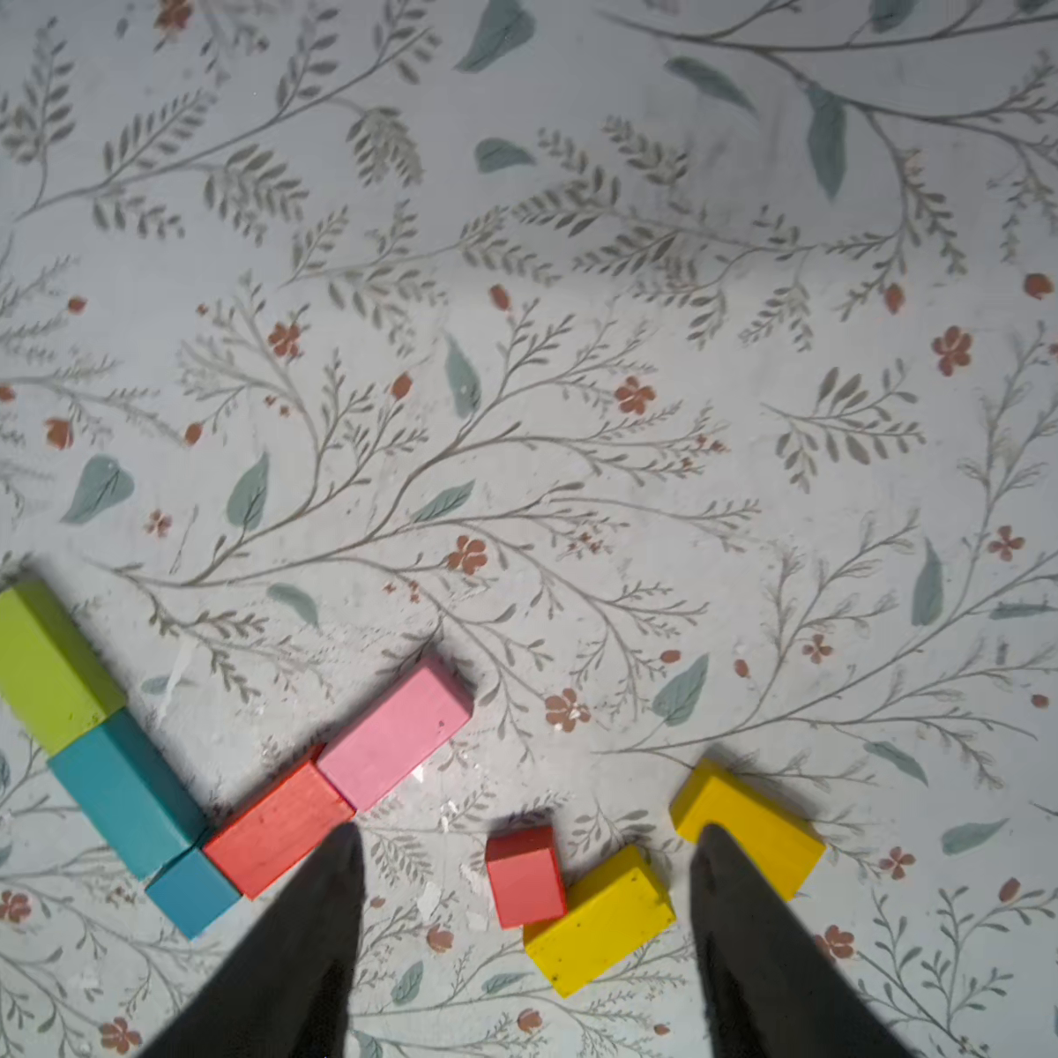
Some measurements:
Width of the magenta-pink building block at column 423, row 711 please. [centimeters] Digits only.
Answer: 3.0
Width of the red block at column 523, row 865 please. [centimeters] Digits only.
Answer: 2.9
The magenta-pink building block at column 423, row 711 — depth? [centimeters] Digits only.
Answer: 23.9
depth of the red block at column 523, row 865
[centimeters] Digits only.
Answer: 24.9
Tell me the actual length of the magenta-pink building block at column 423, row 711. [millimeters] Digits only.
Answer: 64
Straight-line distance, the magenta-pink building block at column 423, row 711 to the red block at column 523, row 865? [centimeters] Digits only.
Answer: 7.6
